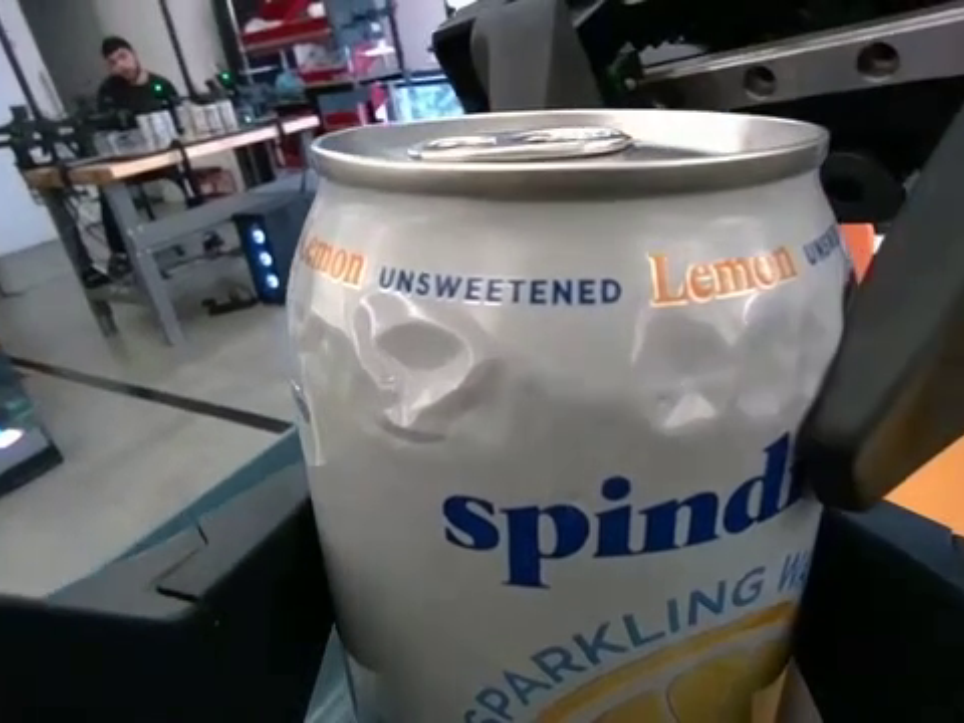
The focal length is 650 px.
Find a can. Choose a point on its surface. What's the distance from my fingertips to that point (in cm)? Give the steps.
Where the fingertips would meet: pixel (554, 481), depth ~ 11.0 cm
Can: pixel (565, 298), depth ~ 5.4 cm
Ahead = object depth - fingertip depth = 5.4 - 11.0 = -5.6 cm
Right of the fingertips ~ -0.4 cm
Down from the fingertips ~ -2.5 cm
Total distance = sqrt(ahead**2 + right**2 + down**2) = sqrt((-5.6)**2 + (-0.4)**2 + (-2.5)**2) = 6.1 cm
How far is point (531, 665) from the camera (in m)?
0.066
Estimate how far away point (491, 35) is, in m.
0.136
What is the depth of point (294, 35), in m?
3.951
